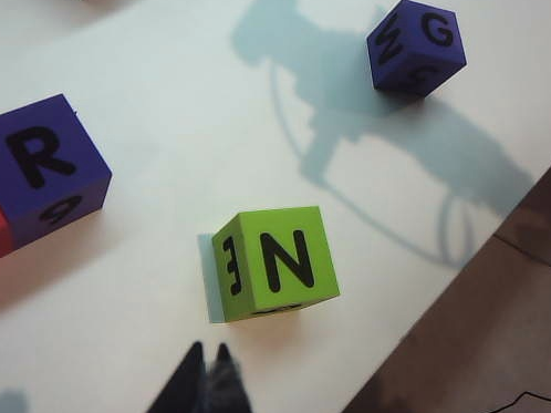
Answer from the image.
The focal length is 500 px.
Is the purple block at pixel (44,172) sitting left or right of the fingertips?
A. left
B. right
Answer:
A.
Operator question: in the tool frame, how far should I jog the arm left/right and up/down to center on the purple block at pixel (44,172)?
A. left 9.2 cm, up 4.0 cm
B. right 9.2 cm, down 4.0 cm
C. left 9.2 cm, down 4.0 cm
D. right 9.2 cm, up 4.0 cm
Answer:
C.
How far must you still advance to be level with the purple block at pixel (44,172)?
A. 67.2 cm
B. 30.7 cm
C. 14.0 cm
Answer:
C.
